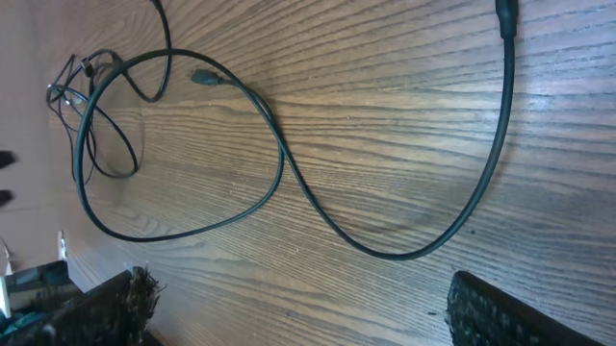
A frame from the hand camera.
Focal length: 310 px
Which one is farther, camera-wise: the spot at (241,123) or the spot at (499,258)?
the spot at (241,123)

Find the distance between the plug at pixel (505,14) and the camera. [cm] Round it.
about 16 cm

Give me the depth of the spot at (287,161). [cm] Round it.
about 27 cm

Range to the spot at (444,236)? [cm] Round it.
about 19 cm

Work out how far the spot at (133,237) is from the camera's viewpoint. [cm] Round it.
about 50 cm

